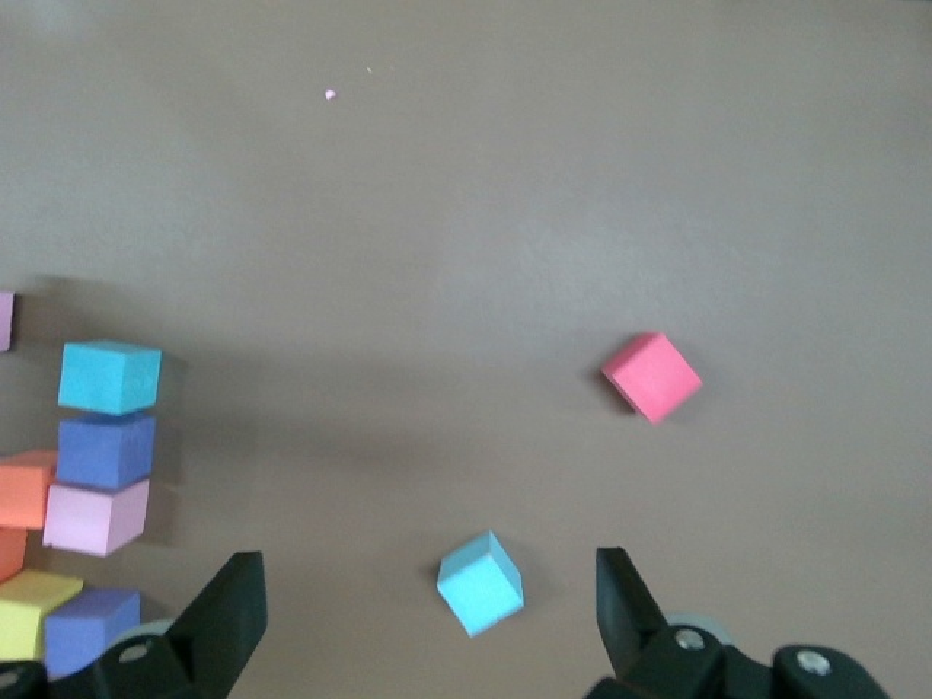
(1) What planar move lines the claw up with the blue cube @ (481, 581), no forward motion?
Solution: To center the blue cube @ (481, 581) on the tool axis, the gripper moves 0.025m right and 0.199m down.
(2) what depth is the blue cube @ (481, 581) at
Solution: The blue cube @ (481, 581) lies at roughly 0.530m from the camera.
